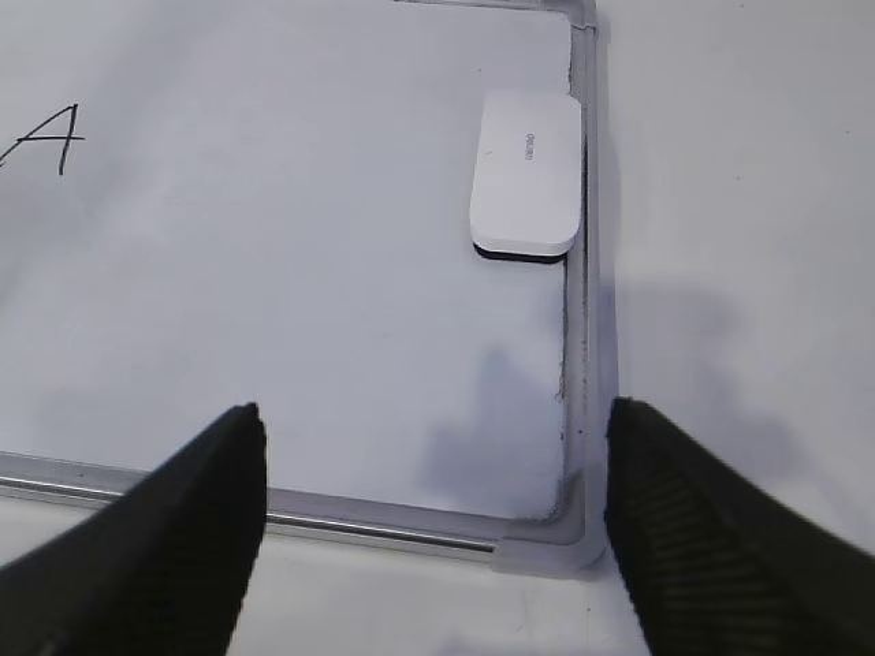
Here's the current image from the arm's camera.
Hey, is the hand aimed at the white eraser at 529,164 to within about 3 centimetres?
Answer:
no
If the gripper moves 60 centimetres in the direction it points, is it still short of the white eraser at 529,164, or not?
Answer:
no
